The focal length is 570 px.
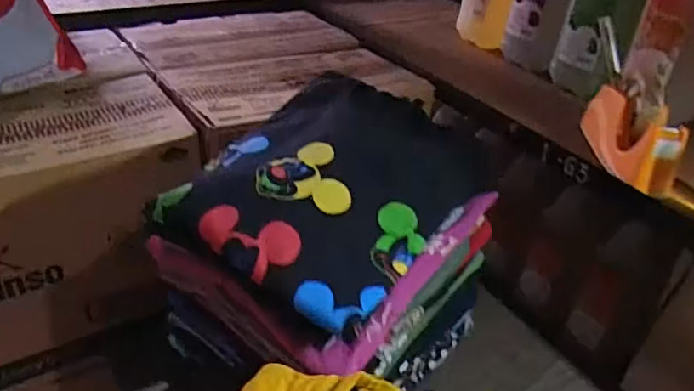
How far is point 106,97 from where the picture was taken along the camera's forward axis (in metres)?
0.797

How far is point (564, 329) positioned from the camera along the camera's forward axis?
1.099 m

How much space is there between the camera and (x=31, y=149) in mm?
688

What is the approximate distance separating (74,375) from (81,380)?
0.054 feet

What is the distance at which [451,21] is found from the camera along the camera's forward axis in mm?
1189

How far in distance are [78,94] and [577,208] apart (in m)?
0.860

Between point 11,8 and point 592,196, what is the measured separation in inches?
37.46

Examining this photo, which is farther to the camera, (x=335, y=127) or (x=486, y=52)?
(x=486, y=52)

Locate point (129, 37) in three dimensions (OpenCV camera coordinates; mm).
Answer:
(-381, -277, 1002)

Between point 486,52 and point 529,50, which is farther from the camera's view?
point 486,52

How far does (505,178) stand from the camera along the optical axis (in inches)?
44.82

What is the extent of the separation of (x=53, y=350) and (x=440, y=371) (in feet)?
1.780

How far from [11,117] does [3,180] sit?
15.4 centimetres

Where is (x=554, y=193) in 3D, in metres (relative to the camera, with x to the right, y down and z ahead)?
(0.393, -0.004, 1.085)

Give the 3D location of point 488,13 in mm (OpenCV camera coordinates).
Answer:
(278, -359, 1123)

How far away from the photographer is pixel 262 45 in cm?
101.4

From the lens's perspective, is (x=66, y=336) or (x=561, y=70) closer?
(x=66, y=336)

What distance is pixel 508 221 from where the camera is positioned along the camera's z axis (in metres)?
1.153

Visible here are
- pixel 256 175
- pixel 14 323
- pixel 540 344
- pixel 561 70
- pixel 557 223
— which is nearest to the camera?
pixel 256 175

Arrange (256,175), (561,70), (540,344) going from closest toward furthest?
(256,175)
(540,344)
(561,70)

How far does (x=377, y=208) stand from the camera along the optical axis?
0.556 meters

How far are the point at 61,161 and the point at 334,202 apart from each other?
0.348 m

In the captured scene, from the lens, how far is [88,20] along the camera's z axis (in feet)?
3.545
